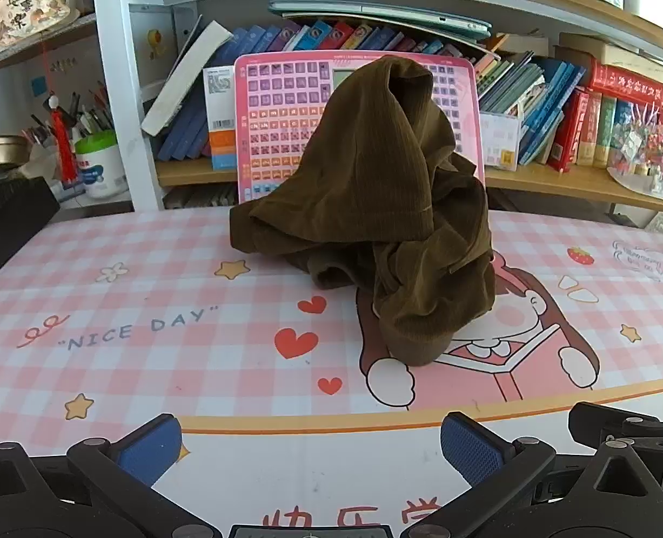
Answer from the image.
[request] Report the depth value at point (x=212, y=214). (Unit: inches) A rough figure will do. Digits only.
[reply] 20
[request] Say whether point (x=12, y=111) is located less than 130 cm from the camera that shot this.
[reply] yep
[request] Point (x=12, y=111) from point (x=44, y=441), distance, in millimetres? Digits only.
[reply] 793
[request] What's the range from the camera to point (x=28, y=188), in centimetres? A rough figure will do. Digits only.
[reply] 50
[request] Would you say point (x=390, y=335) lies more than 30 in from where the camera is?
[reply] nope
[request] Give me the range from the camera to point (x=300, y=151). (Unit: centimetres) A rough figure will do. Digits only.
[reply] 47
